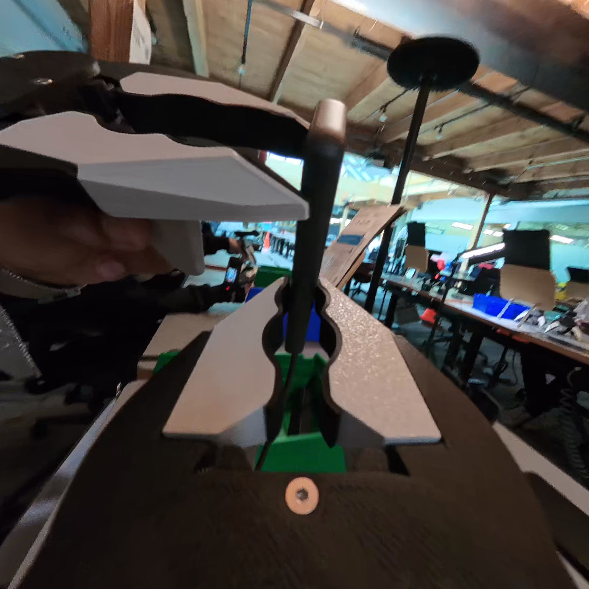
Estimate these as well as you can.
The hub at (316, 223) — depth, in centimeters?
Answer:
9.4
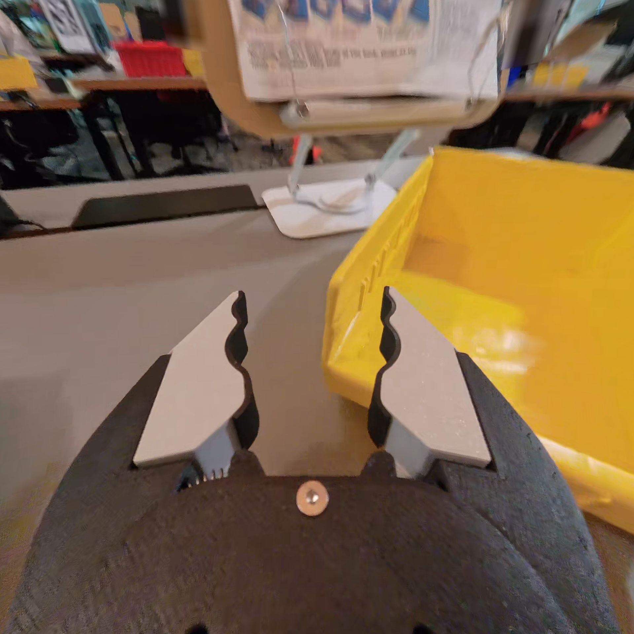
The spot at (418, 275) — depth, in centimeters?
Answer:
30.0
